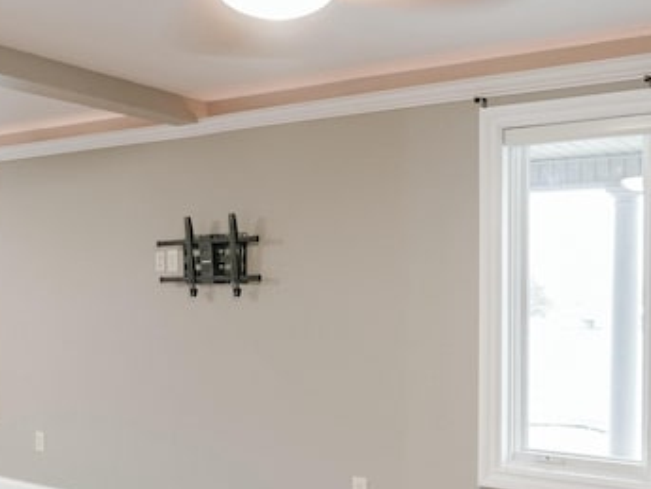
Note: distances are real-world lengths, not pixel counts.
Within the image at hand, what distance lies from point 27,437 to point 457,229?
10.7ft

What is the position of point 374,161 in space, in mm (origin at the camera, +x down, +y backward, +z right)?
(-398, -4171, 235)

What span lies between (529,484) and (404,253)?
1176 millimetres

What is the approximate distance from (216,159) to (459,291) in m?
1.61

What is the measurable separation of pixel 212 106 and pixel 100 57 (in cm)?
102

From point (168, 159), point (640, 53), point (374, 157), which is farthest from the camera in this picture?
point (168, 159)

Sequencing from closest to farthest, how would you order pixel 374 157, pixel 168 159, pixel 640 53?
pixel 640 53
pixel 374 157
pixel 168 159

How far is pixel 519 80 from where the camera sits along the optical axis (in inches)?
148

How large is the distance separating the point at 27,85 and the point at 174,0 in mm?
1018

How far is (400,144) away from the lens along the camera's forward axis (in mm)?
4104

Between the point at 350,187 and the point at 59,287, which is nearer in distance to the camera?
the point at 350,187

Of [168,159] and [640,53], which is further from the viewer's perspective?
[168,159]

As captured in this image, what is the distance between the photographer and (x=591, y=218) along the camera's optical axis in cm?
376

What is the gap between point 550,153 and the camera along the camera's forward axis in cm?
384

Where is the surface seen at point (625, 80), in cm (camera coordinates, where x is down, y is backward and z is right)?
(-66, -355, 122)

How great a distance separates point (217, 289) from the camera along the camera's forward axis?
4.69m

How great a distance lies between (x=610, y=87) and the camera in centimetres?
359

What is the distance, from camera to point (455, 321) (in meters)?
3.92

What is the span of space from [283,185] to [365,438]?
1.35 meters

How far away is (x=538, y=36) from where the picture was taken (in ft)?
11.7

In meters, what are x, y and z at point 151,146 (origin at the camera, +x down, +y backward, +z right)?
(-0.57, -4.99, -1.01)

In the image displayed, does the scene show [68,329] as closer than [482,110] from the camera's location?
No

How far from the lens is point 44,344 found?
5.43 metres
